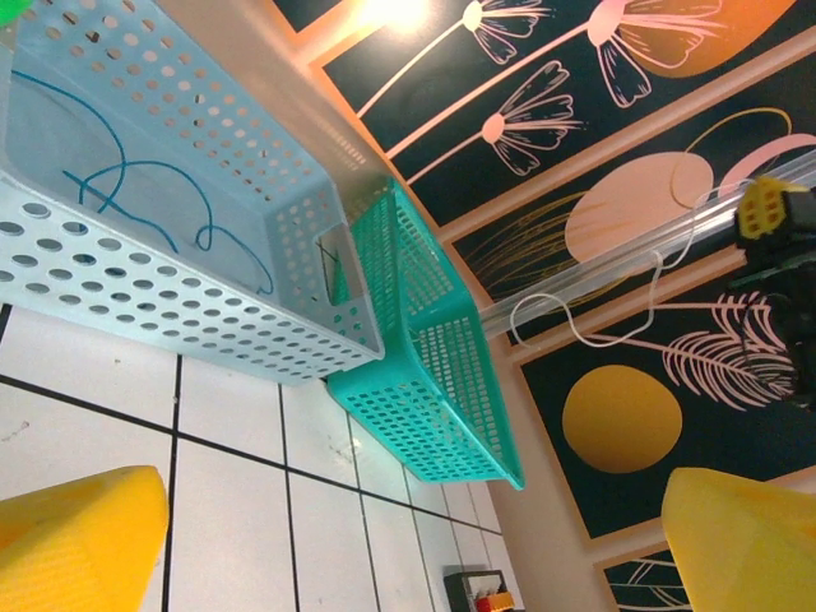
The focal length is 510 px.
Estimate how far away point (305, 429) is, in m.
0.411
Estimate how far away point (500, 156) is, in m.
0.693
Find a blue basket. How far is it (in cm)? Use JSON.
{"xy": [191, 306], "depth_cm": 26.9}
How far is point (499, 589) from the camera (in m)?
0.583
